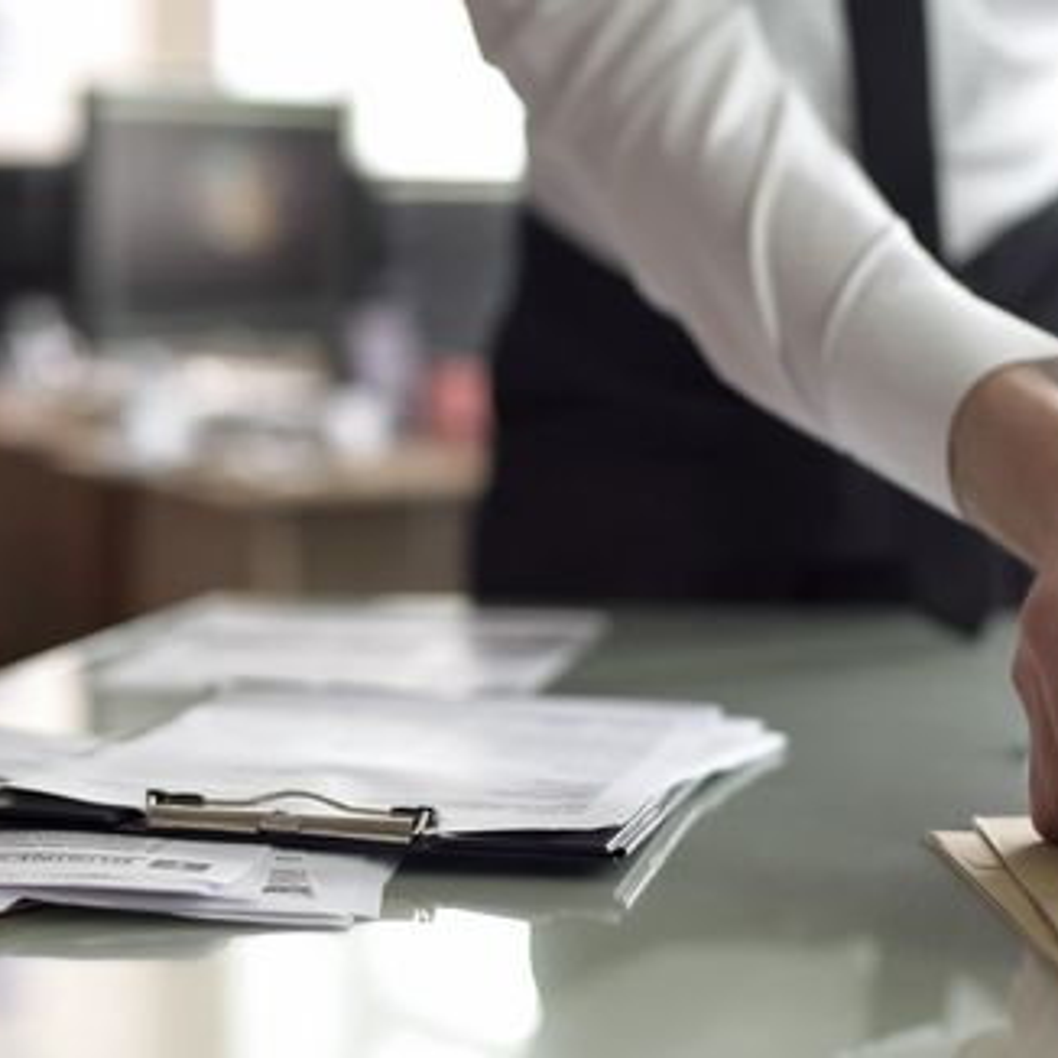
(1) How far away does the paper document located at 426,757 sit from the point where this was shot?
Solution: 1.38 m
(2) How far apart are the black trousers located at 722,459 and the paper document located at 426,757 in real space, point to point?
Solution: 0.51 m
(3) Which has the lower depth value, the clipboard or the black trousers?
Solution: the clipboard
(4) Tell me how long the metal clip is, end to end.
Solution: 0.10 m
